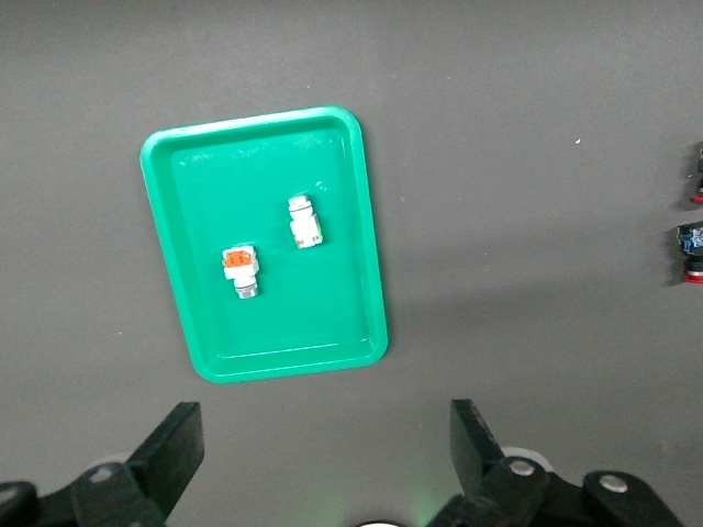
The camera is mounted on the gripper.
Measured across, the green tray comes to 26.2 cm.
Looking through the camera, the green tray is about 53.2 cm away.
